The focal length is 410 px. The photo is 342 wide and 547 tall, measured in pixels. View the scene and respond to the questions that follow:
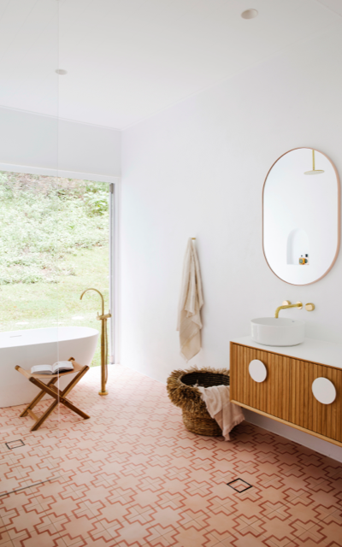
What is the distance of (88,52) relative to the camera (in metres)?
2.89

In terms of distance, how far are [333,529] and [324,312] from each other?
122cm

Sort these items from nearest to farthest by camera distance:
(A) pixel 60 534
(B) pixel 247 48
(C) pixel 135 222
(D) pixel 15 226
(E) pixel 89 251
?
(A) pixel 60 534 → (D) pixel 15 226 → (B) pixel 247 48 → (C) pixel 135 222 → (E) pixel 89 251

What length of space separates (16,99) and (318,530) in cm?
275

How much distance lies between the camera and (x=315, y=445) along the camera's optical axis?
2.80 meters

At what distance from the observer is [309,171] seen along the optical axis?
274 cm

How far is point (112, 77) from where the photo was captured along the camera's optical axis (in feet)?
10.9

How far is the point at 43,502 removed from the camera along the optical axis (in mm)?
2250

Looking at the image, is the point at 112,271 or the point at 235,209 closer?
the point at 235,209

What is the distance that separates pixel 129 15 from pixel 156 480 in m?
2.80

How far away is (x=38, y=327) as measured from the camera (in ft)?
8.07

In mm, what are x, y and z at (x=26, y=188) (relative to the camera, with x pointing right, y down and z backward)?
(-839, -496, -2391)

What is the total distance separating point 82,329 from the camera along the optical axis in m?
4.27

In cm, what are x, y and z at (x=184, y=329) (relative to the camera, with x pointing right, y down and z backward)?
(12, 50, -366)

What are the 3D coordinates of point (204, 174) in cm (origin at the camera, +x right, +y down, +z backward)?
(30, -87, -361)

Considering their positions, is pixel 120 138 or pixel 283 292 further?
pixel 120 138

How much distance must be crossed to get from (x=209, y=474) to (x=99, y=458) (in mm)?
738

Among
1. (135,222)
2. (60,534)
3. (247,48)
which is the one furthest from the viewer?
(135,222)

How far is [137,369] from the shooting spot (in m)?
4.68

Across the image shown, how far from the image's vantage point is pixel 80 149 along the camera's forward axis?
179 inches

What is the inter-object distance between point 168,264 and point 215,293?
0.76m

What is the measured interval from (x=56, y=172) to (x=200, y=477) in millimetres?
2060

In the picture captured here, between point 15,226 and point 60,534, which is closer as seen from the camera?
point 60,534
